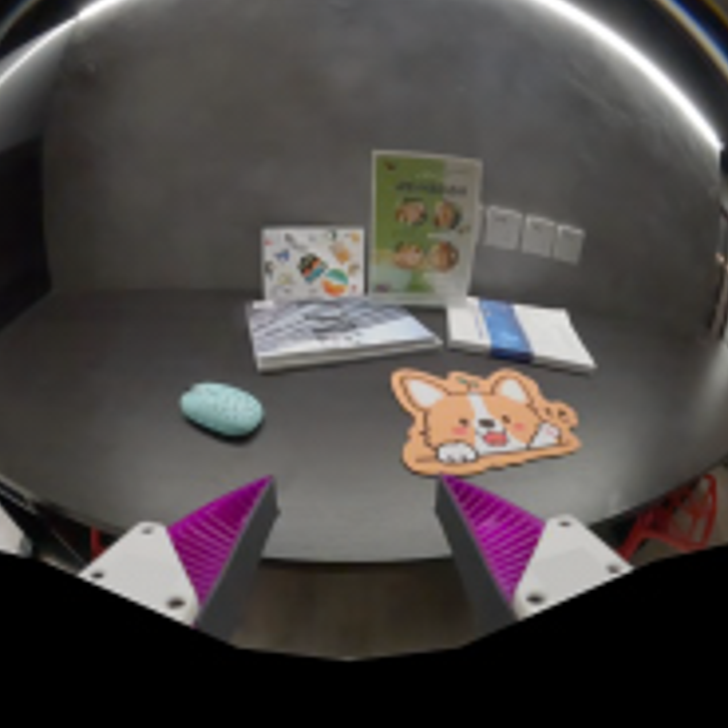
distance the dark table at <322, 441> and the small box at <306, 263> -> 42.7 centimeters
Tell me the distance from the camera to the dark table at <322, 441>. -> 37.7 centimeters
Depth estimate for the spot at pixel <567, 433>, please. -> 40.8 centimeters
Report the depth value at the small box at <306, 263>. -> 68.0 centimeters
